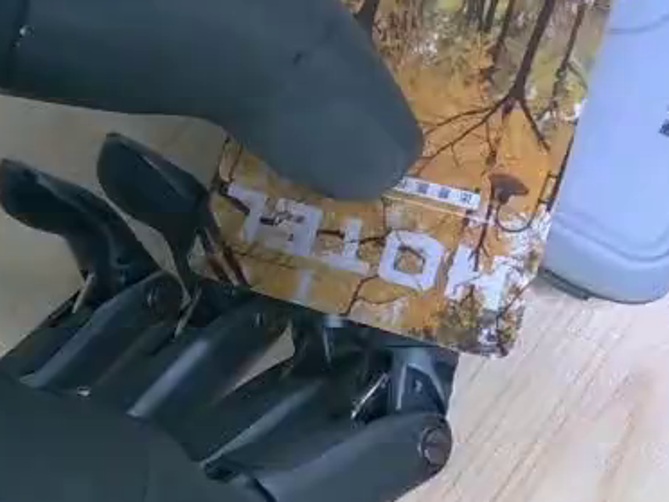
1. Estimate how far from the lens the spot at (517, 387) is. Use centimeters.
Approx. 16.2 cm.
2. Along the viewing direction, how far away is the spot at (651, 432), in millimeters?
Approx. 161 mm.
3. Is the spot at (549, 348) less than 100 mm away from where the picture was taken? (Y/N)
N.
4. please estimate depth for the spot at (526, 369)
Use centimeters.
Approx. 16.2 cm.
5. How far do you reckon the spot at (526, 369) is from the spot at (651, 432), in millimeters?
Approx. 31 mm.
